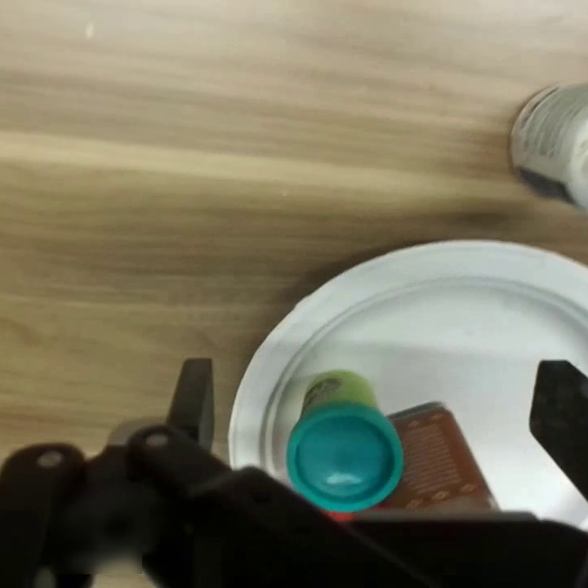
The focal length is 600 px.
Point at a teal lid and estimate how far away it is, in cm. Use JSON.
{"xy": [345, 458], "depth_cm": 26.2}
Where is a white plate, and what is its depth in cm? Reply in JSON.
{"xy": [443, 319], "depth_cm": 29.2}
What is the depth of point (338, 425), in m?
0.257
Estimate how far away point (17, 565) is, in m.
0.083
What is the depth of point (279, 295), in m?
0.294
